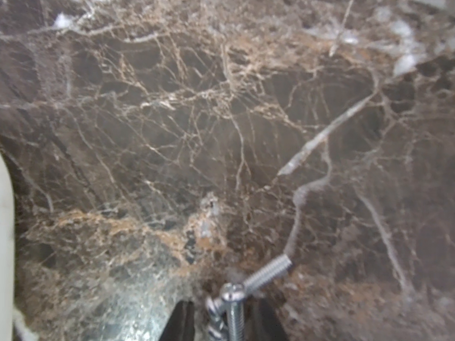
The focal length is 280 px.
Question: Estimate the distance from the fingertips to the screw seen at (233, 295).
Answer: About 1 centimetre.

